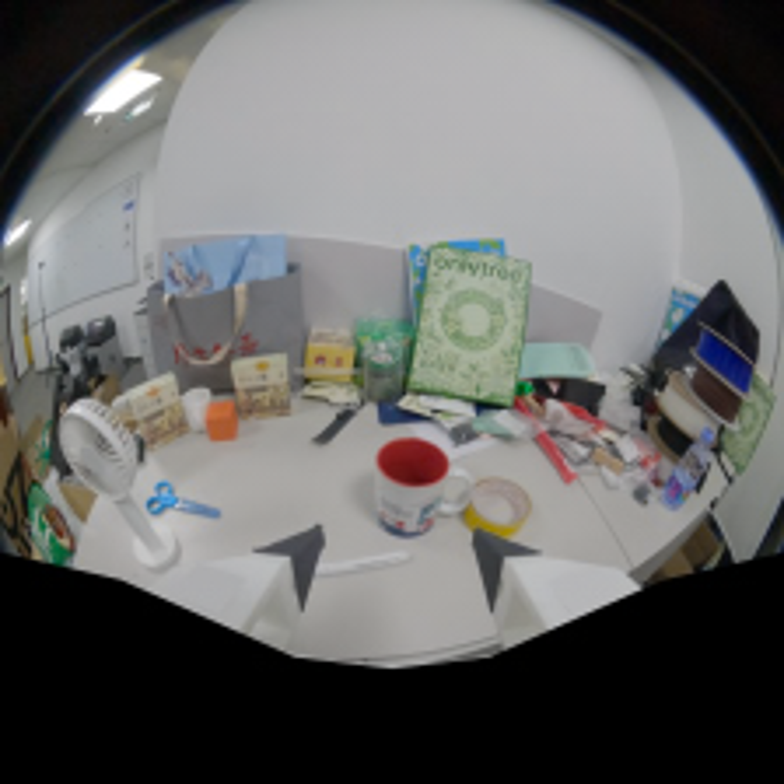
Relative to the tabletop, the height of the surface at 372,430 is 0.0 centimeters.
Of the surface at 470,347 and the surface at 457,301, the surface at 470,347 is lower.
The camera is 32.2 centimeters above the tabletop.
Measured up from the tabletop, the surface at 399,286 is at 20.2 centimeters.
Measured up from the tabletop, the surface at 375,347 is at 11.3 centimeters.
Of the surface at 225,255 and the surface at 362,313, the surface at 225,255 is higher.
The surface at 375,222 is 34.1 centimeters above the tabletop.
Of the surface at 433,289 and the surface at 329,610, the surface at 329,610 is lower.
